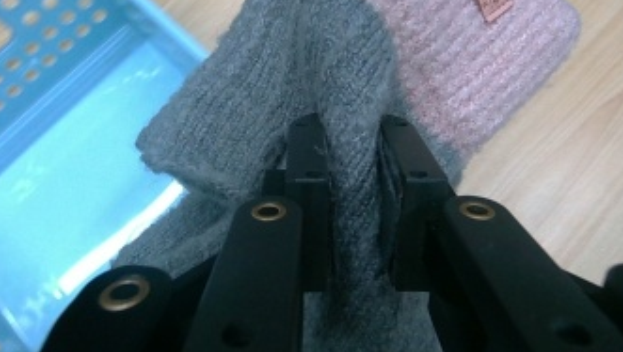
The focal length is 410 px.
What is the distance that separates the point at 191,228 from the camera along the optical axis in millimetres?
151

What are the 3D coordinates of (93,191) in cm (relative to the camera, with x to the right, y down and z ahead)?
(-14.6, 1.0, 27.4)

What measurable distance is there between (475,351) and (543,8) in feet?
0.361

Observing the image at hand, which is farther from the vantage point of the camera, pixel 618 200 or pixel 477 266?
pixel 618 200

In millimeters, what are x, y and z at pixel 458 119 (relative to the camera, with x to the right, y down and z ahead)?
(45, -17, 123)

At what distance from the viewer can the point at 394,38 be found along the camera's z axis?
10.9 centimetres

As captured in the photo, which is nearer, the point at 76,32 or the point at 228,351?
the point at 228,351

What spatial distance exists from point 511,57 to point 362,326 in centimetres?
9.0

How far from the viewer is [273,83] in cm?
11.5

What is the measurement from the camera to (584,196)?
0.258m

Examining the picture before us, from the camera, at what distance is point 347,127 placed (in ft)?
0.320

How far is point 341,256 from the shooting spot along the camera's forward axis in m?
0.097

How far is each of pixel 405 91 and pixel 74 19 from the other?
0.240 metres

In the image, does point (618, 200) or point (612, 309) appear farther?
point (618, 200)

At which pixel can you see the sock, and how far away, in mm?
(364, 51), 100 mm

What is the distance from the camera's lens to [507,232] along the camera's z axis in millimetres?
69

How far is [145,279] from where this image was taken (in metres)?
0.064

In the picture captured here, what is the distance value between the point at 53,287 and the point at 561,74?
1.197ft
